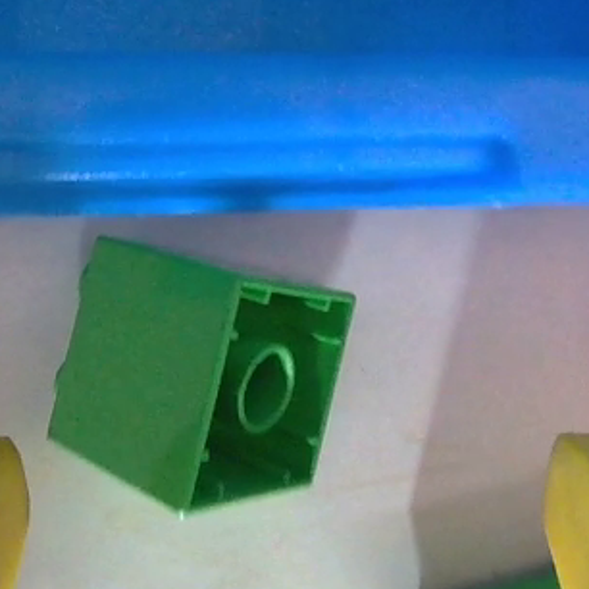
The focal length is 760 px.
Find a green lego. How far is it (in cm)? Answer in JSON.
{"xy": [197, 378], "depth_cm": 10.5}
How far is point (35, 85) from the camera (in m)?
0.070
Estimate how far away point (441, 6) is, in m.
0.132
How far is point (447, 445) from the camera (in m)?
0.135
